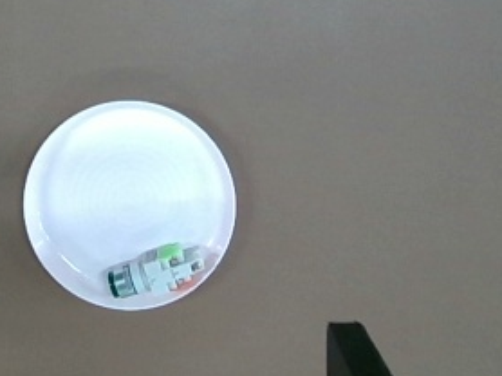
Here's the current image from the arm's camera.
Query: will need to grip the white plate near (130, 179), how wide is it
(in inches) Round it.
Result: About 7 inches.
